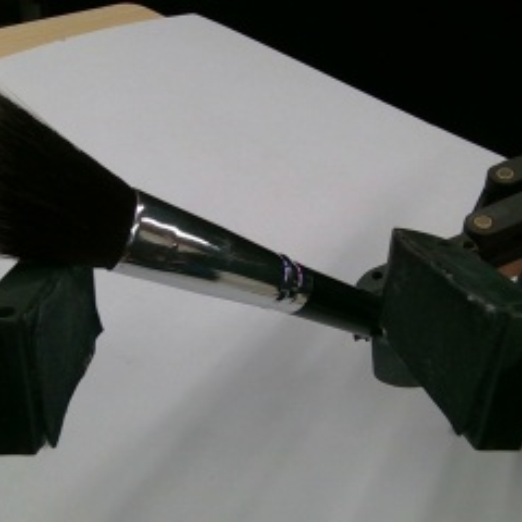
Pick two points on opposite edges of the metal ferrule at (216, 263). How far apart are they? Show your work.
Physical size ≈ 1.4 cm
Edges: (207, 295), (227, 231)
Size in the image = √((227 - 207)² + (295 - 231)²) = 67 px
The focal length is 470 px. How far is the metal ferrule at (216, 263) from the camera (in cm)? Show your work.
Distance = focal length × physical size / size in the image = 470 × 1.4 / 67 = 9.8 cm
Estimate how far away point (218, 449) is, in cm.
20.2
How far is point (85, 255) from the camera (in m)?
0.084
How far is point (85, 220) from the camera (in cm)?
8.8
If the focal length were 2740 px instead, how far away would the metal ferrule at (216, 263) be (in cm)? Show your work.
Distance = focal length × physical size / size in the image = 2740 × 1.4 / 67 = 57.3 cm
